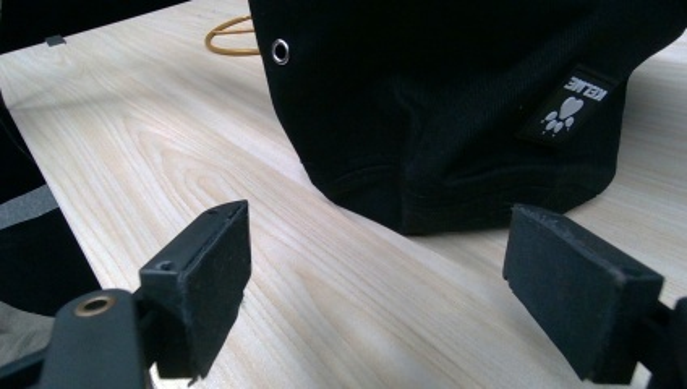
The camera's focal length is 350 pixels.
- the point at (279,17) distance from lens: 121 mm
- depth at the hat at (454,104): 132 mm
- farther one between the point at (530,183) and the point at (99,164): The point at (99,164)
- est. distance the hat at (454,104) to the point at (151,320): 118 mm
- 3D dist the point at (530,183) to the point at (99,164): 268 mm
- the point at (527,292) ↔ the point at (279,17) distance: 115 mm
